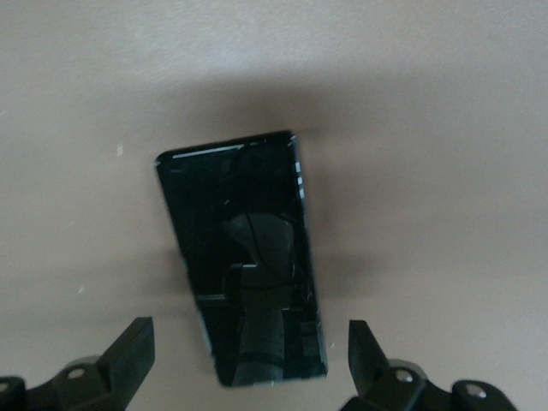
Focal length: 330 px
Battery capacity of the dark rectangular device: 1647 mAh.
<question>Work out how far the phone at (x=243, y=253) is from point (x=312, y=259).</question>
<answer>4.0 cm.</answer>
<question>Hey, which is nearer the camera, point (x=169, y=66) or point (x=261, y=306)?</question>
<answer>Point (x=169, y=66).</answer>
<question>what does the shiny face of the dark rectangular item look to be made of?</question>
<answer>It looks like glossy glass.</answer>
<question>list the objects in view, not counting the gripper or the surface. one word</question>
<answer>phone</answer>
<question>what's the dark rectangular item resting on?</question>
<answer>It's lying on a plain, pale surface.</answer>
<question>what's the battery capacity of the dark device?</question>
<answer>1647 mAh</answer>
